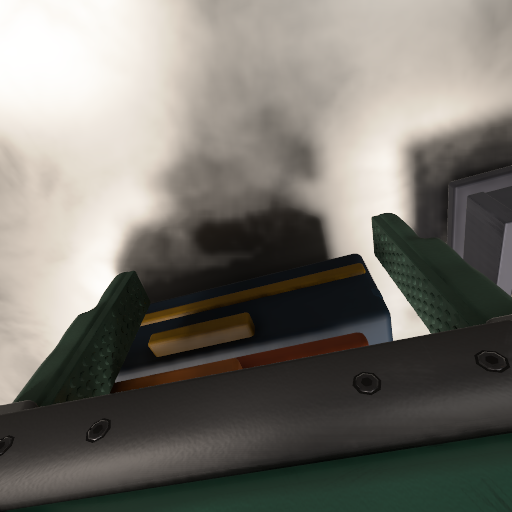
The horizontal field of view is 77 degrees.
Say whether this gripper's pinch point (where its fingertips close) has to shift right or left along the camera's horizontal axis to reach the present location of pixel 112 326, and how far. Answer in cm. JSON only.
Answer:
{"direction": "left", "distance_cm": 5.4}

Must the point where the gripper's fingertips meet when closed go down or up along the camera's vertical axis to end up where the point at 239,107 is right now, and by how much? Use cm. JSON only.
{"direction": "up", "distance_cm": 7.6}

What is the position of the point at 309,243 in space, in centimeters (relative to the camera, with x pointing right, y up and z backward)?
(3.4, 0.8, -20.3)

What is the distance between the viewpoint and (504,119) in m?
0.16

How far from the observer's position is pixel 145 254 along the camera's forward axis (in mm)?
207

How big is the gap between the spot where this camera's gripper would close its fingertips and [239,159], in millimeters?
59

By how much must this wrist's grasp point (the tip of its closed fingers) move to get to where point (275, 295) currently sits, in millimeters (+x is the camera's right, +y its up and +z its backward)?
(11, -17, -13)

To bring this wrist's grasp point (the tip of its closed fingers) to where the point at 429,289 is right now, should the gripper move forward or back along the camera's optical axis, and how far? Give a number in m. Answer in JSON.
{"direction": "back", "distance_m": 0.056}

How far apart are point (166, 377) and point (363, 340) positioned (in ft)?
0.23

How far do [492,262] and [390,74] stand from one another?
0.331 ft

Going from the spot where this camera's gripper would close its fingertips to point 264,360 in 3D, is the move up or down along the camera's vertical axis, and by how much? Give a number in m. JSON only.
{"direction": "down", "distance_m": 0.035}

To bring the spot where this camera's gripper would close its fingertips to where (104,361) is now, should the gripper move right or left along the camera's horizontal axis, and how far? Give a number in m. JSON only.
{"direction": "left", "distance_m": 0.053}

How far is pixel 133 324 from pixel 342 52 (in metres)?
0.15

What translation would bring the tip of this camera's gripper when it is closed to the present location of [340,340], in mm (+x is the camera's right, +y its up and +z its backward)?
(31, -27, 37)

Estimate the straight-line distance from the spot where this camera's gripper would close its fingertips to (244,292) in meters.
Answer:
0.03

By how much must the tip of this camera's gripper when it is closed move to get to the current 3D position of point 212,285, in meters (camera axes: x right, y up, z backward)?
(-0.029, -0.017, -0.068)

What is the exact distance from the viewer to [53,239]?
0.656ft

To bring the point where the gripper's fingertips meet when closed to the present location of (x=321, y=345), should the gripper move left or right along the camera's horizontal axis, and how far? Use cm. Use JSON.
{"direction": "right", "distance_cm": 2.5}

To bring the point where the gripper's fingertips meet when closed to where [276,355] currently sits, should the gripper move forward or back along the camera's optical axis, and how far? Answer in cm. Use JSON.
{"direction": "back", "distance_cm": 3.4}

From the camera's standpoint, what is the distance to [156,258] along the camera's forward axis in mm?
208
